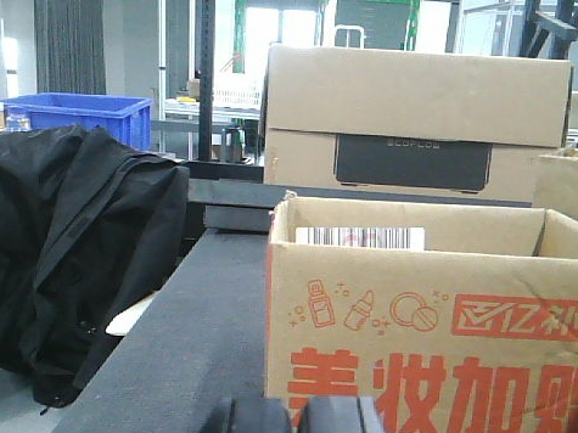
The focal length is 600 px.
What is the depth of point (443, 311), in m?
0.324
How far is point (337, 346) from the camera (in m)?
0.336
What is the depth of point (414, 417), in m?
0.344
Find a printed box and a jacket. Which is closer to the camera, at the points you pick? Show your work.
Printed box: at (456, 366), depth ≈ 33.4 cm
Jacket: at (32, 256), depth ≈ 107.8 cm
Comparison: 33.4 < 107.8
Answer: printed box
